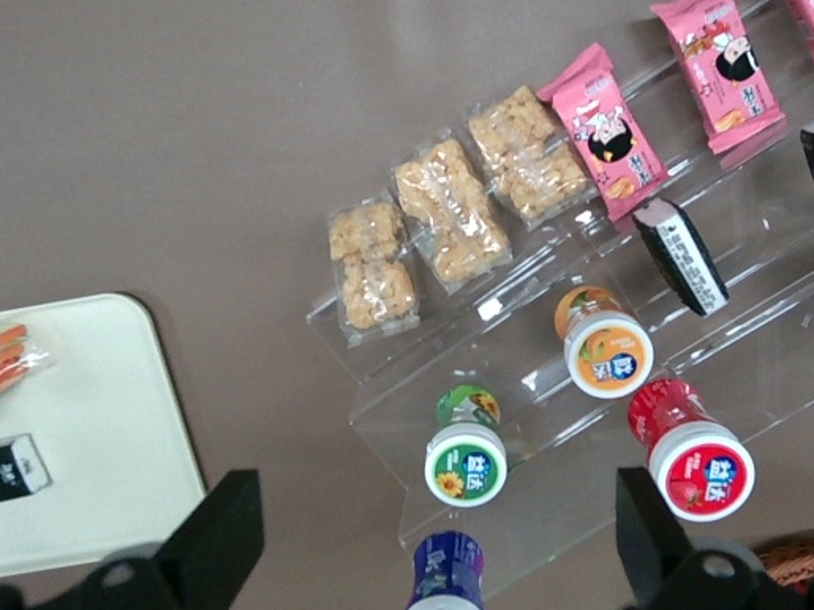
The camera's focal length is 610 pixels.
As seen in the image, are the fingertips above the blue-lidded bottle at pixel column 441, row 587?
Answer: Yep.
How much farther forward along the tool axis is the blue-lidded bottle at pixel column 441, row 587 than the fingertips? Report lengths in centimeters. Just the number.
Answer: 20.8
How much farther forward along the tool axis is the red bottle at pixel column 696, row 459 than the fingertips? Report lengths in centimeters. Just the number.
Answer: 17.3
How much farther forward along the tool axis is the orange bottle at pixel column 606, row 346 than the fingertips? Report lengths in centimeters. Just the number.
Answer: 23.1
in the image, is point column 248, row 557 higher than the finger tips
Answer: Nope.
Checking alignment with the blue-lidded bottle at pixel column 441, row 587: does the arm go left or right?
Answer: left
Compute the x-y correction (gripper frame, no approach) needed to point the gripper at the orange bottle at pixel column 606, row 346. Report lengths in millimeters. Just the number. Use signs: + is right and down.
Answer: [87, 29]
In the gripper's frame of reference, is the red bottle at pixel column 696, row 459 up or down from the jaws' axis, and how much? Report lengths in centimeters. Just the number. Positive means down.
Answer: 7.7
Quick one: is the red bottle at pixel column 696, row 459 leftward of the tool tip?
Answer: Nope.
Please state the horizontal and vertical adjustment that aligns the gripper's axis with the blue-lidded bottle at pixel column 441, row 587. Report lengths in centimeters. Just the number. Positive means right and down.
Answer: [-1.7, 17.9]
